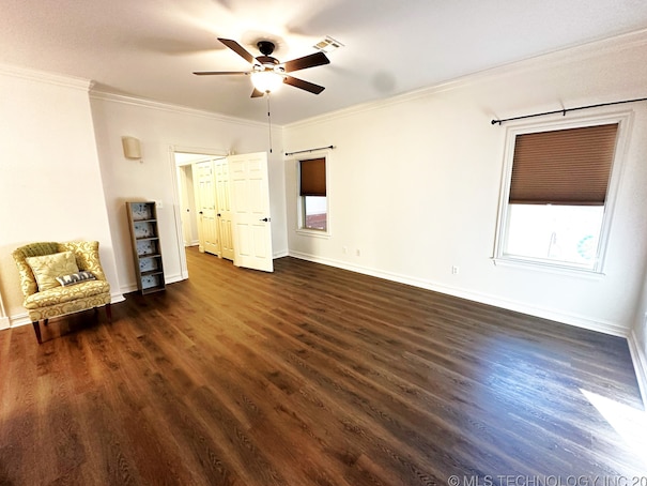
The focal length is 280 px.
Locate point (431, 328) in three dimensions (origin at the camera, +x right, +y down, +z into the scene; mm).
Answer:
(1153, 904, 2964)

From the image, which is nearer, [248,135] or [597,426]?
[597,426]

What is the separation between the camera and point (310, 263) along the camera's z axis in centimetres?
553

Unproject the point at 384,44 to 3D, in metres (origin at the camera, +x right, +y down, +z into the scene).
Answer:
(0.56, -1.82, 2.52)

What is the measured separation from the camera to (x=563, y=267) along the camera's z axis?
2.96 m

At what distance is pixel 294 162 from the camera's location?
5.67 m

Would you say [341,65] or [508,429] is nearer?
[508,429]

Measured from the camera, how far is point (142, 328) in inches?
121

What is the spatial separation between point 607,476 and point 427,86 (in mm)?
3876

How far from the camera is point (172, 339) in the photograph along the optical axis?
2.84m

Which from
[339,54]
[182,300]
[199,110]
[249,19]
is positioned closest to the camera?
[249,19]

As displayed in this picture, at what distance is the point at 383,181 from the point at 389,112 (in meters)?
0.99

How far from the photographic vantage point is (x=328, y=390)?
6.92 feet

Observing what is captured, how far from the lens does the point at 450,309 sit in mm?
3371

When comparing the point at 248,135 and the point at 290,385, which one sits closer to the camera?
the point at 290,385

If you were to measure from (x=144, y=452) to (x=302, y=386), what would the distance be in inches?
40.1

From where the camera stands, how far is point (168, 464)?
5.13 feet

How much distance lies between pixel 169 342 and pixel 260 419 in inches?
58.0

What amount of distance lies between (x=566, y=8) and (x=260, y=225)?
437cm

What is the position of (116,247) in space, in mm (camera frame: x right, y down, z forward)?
(-2979, 67, 4019)

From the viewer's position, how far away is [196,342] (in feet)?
9.15

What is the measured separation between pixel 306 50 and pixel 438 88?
6.11 feet

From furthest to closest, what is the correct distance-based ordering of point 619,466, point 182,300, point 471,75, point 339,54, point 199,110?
point 199,110 → point 182,300 → point 471,75 → point 339,54 → point 619,466
